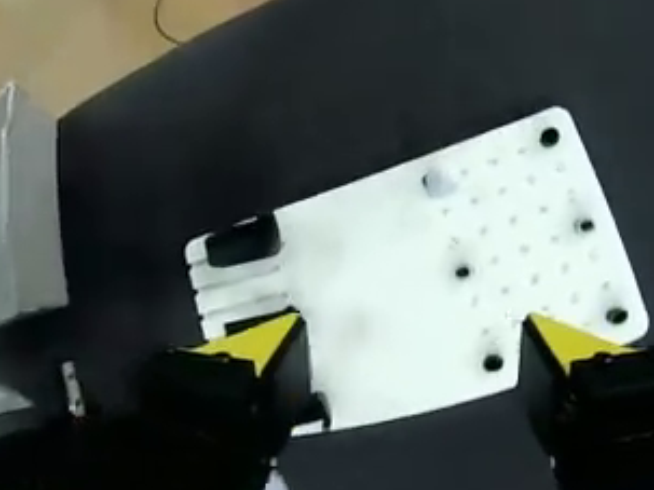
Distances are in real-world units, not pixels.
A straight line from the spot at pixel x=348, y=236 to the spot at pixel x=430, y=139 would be 8.5 centimeters long.
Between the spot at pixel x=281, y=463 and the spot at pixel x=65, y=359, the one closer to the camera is the spot at pixel x=281, y=463.
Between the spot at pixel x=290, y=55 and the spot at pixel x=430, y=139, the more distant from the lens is the spot at pixel x=290, y=55.
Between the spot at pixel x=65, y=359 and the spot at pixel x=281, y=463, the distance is 26.7 centimeters.
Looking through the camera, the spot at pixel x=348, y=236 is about 30.4 centimeters away.
